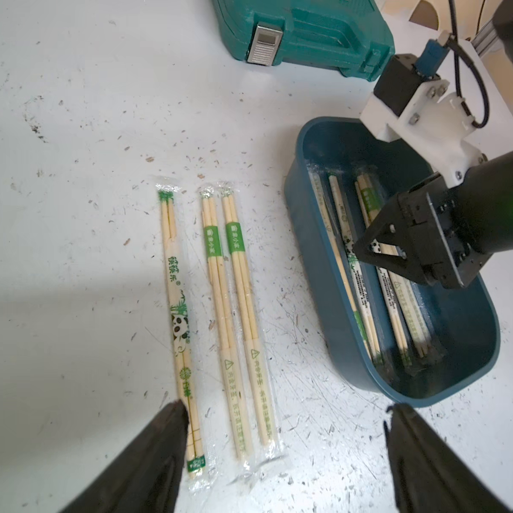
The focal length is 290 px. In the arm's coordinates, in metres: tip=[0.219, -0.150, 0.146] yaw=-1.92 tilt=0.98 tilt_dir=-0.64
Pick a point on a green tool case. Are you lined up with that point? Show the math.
Green tool case: pixel (334, 34)
Where the gripper would land, going straight down: (215, 408)
Offset right in the picture ≈ 0.105 m
Offset up in the picture ≈ 0.427 m
Picture right, in the arm's axes = (cos(yaw), sin(yaw)) = (cos(-1.92), sin(-1.92)) = (-0.342, -0.940)
Picture up, in the arm's axes = (-sin(yaw), cos(yaw)) = (0.940, -0.342)
Move = offset right × picture right + offset up × picture up = 0.105 × (-0.342, -0.940) + 0.427 × (0.940, -0.342) = (0.365, -0.245) m
Goal = tip + move = (0.219, -0.150) + (0.365, -0.245) = (0.584, -0.395) m
Distance to move = √(0.365² + (-0.245)²) = 0.440 m
Lined up (within 0.02 m)? 0.440 ≥ 0.02, so no
